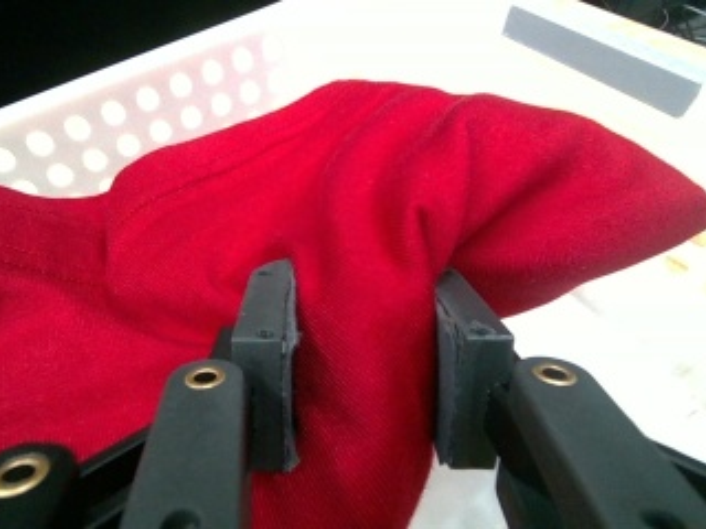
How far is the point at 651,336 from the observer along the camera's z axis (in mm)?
203

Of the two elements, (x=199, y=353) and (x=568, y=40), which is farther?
(x=568, y=40)

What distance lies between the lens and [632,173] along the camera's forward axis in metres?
0.108

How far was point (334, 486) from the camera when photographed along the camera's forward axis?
0.081 metres

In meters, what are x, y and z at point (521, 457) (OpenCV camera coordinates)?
(0.024, 0.027, 0.070)

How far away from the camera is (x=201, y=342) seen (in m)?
0.129

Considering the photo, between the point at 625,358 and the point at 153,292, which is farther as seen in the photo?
the point at 625,358

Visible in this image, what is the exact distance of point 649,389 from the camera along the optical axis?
0.627 feet

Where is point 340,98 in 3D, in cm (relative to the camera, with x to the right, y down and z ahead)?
(-0.5, -6.6, 19.0)

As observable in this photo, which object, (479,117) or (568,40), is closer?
(479,117)

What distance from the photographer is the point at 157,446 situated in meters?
0.056

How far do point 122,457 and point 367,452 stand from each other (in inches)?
1.52

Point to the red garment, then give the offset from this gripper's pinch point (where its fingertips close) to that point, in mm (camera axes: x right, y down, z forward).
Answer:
(371, 289), offset (5, -2, -24)

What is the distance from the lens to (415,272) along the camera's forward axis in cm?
9.1

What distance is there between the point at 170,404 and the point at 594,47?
0.195m

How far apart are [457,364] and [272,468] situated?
0.035m

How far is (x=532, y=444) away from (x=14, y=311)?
0.427 feet

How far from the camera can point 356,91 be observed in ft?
0.627
